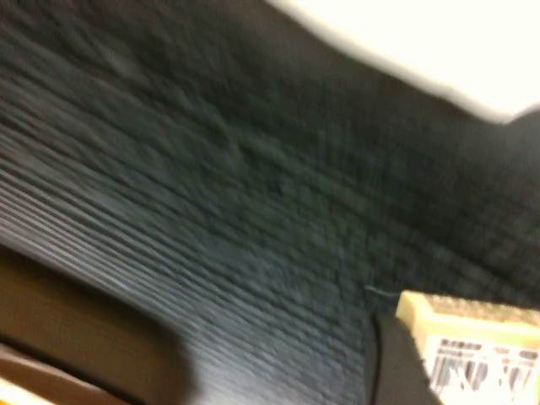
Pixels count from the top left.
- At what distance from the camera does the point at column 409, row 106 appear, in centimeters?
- ~23.3cm
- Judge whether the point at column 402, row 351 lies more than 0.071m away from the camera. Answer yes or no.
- Yes
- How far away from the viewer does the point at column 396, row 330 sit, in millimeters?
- ~103mm
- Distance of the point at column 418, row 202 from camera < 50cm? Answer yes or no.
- Yes
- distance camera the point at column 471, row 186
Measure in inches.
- ~9.4in
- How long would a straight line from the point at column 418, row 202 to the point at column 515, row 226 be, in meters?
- ~0.046m
